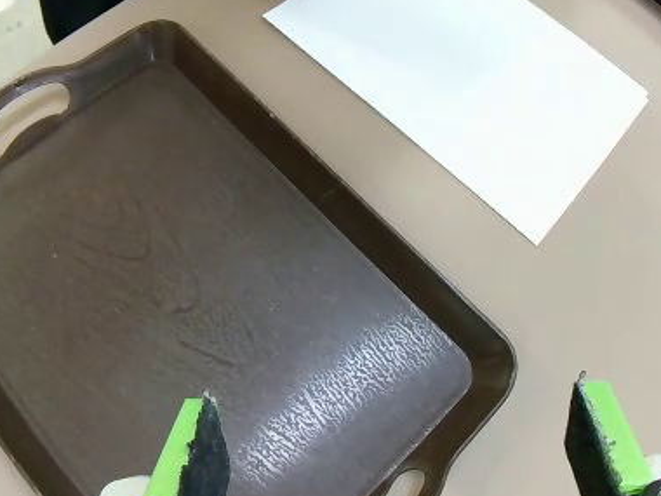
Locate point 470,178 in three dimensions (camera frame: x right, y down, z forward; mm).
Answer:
(109, -54, 479)

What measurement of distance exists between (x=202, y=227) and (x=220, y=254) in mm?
25

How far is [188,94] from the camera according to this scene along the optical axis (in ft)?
1.555

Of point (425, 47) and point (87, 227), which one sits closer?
point (87, 227)

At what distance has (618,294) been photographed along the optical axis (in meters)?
0.456

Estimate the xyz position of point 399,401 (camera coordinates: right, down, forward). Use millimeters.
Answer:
(44, 101, 405)

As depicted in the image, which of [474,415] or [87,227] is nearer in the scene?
[474,415]

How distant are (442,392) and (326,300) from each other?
100mm

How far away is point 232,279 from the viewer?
0.424 meters

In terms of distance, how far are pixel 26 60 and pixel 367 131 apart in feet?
4.618

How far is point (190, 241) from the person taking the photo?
1.413ft

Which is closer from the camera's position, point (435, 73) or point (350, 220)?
point (350, 220)

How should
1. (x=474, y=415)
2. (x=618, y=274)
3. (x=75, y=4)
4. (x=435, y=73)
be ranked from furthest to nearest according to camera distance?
(x=75, y=4)
(x=435, y=73)
(x=618, y=274)
(x=474, y=415)

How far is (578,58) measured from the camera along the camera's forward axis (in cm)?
54.4

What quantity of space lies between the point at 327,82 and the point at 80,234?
22.8 cm

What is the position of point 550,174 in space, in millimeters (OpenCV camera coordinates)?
(180, -59, 490)

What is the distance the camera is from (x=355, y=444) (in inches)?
15.39

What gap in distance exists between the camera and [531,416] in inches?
16.24

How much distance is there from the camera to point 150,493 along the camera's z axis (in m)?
0.107

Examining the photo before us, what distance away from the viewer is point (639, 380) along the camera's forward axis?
0.430 meters

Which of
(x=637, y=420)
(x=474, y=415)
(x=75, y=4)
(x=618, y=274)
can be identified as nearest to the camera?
(x=474, y=415)

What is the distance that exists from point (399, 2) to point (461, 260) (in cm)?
25.4

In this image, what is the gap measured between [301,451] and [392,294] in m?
0.123
